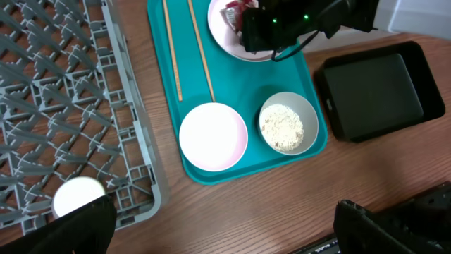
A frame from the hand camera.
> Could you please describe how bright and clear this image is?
The scene is evenly lit and reasonably clear, though the image is low in resolution.
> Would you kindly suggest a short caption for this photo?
Tableware on a wooden surface beside a grey rack
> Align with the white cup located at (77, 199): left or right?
left
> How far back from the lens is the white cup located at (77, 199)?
around 29cm
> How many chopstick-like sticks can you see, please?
Two sticks
